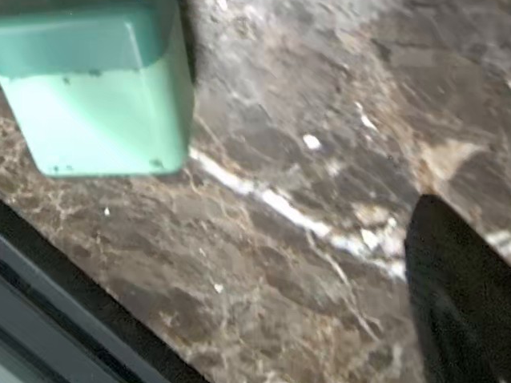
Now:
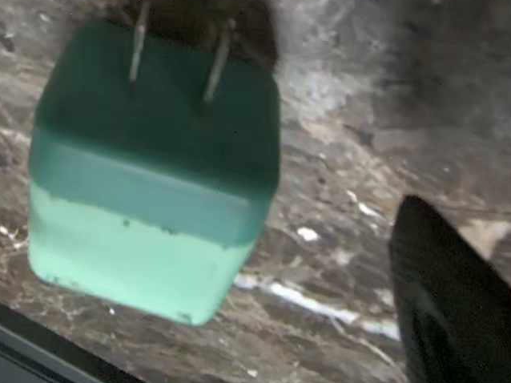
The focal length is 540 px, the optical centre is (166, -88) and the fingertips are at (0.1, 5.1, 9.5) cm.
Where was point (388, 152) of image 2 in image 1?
[398, 68]
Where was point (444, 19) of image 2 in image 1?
out of view
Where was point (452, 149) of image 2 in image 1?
[449, 71]
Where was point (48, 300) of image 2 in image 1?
[47, 195]
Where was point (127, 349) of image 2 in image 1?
[107, 256]
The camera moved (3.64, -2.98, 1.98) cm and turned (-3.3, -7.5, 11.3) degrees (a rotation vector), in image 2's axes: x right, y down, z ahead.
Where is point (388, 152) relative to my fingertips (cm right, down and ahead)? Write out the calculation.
In image 1: (398, 68)
Lens distortion: small
Without the rotation = (398, 68) rotated by (3.3, 7.5, -11.3) degrees = (509, -13)
Shift in y = -13 − 152 = -165 px
Pixels from centre = -13 − (-88) = 75 px
Depth = (focal length × move down − pixels from centre × move ahead) ÷ shift = (540 × (-2.98) − 75 × 1.98) ÷ (-165) = (-1609.2 − 148.5) ÷ (-165) = -1757.7 ÷ (-165) = 10.7 cm
Right of the camera ≈ 4.4 cm
Down from the camera ≈ 4.4 cm
Offset = (right, down, depth) − fingertips = (4.4, 4.4, 10.7) − (0.1, 5.1, 9.5) = (4.3, -0.7, 1.2) cm
Between the fingers? maybe
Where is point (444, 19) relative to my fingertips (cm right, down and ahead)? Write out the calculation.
In image 1: out of view, so can't triangulate
Depth ≈ 9.2 cm
Right of the camera = (x − centre x) × depth ÷ focal length = (444 − 166) × 9.2 ÷ 540 = 4.7 cm
Down from the camera = (y − centre y) × depth ÷ focal length = (19 − (-88)) × 9.2 ÷ 540 = 1.8 cm
Offset = (right, down, depth) − fingertips = (4.7, 1.8, 9.2) − (0.1, 5.1, 9.5) = (4.6, -3.3, -0.3) cm
Between the fingers? no
